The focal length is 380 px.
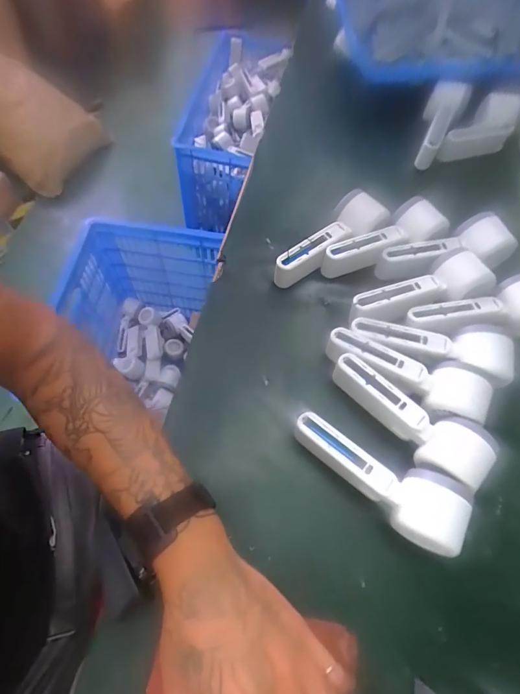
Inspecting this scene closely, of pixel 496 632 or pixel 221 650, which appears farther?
pixel 496 632

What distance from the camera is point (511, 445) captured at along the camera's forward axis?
390mm

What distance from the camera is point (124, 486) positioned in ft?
0.944

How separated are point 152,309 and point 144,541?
0.869m

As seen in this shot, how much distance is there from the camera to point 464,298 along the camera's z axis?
418 millimetres

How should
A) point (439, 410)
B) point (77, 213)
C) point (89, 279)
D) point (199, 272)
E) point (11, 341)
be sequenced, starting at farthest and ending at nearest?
point (77, 213) > point (199, 272) > point (89, 279) > point (439, 410) > point (11, 341)

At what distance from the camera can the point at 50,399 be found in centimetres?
30.9

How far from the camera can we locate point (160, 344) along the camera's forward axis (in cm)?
111.6

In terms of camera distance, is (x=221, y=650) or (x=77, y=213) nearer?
(x=221, y=650)

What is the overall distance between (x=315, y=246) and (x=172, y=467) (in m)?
0.282

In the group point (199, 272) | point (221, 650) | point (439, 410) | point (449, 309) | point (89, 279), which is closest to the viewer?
point (221, 650)

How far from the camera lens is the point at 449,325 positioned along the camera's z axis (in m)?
0.414

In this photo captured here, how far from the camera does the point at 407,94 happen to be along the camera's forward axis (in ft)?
1.920

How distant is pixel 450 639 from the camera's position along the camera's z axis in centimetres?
31.6

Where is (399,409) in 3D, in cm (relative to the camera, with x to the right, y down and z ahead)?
(13.3, 6.0, 36.6)

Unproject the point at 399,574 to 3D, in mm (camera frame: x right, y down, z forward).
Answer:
(123, 201, 337)

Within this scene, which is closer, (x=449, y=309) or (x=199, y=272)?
(x=449, y=309)

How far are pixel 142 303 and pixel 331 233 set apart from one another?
78.6cm

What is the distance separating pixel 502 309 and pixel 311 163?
362 mm

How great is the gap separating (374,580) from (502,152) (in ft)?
1.970

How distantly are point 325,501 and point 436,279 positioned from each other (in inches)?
10.51

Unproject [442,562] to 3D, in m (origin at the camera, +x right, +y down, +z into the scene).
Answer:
(0.161, 0.190, 0.335)

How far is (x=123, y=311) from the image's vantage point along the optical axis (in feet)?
3.623
